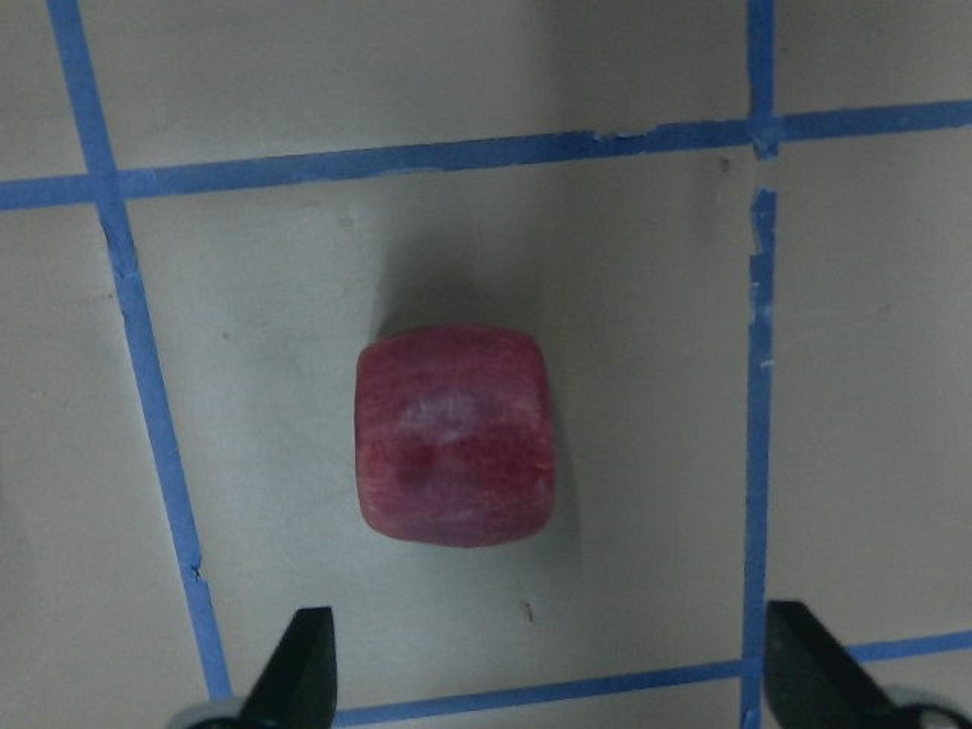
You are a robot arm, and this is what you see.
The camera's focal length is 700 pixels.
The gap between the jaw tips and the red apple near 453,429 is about 7.0 cm.
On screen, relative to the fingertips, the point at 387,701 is lower.
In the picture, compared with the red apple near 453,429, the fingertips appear lower.
